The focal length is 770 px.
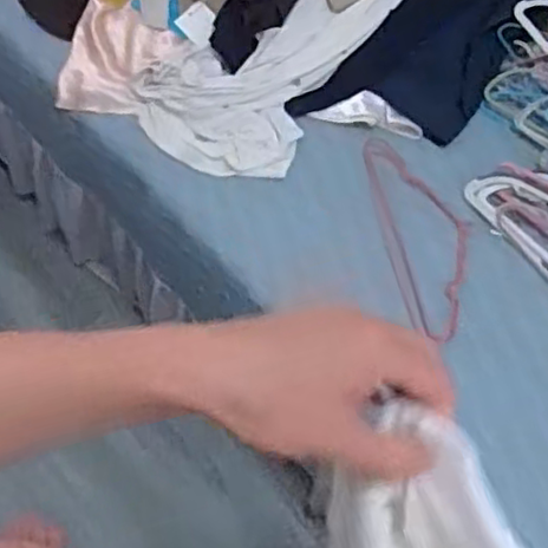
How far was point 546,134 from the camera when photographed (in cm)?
103.6

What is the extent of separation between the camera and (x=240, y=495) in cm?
132.7

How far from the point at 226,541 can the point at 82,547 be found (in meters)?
0.222

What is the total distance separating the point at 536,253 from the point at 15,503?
0.881m

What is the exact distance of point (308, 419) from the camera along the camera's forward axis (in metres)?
0.347

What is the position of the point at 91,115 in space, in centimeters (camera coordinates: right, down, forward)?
(-27.0, -23.6, 111.2)

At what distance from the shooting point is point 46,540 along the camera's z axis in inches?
50.64

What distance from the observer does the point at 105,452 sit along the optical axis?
1.336 metres

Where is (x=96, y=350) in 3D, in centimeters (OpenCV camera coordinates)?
(-7.8, 3.1, 34.8)

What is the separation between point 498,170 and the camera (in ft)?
3.406

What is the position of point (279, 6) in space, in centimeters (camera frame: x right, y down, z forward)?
(0.8, -39.2, 108.2)

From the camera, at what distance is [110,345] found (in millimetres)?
350

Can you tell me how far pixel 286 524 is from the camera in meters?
1.304

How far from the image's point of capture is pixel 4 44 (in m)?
1.258
